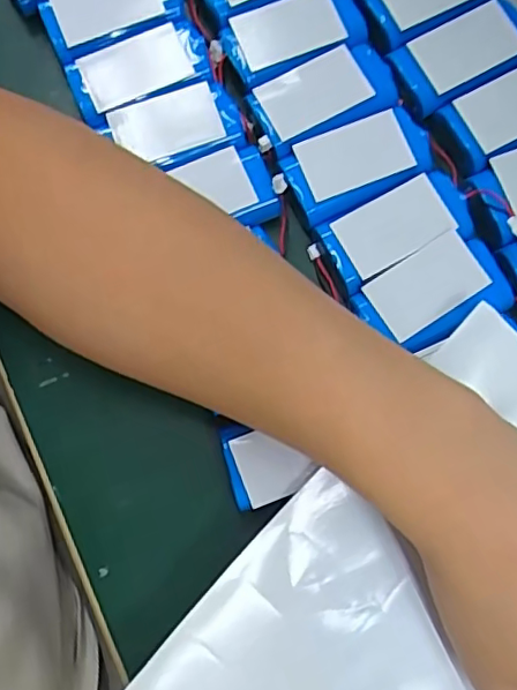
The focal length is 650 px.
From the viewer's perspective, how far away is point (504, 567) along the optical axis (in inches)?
8.60

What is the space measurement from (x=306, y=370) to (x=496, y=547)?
3.33 inches

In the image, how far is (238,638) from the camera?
0.879ft

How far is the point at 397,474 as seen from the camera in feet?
0.74

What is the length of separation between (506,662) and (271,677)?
93mm

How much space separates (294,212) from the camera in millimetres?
306

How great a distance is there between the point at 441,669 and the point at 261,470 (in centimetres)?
10.5

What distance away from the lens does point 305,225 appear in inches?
12.12

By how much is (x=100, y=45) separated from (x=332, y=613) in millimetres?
278

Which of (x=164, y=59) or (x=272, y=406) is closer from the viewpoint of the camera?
(x=272, y=406)

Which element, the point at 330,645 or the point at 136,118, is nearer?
the point at 330,645

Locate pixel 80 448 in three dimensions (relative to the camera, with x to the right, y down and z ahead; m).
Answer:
(-0.084, 0.048, 0.305)

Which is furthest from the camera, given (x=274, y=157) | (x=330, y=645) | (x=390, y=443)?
(x=274, y=157)

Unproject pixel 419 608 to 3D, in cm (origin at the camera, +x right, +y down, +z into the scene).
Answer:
(6.5, 10.7, 27.1)

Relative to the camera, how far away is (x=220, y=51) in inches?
12.42

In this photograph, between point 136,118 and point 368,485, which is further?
point 136,118

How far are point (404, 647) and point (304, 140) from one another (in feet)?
0.73

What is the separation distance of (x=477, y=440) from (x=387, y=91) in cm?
17.3

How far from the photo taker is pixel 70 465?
0.30 m

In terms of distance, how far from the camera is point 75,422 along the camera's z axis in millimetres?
305

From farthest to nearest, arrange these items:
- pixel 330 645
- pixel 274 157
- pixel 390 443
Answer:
pixel 274 157 > pixel 330 645 > pixel 390 443

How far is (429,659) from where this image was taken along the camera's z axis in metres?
0.27

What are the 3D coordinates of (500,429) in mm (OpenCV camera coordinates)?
(85, 30, 233)
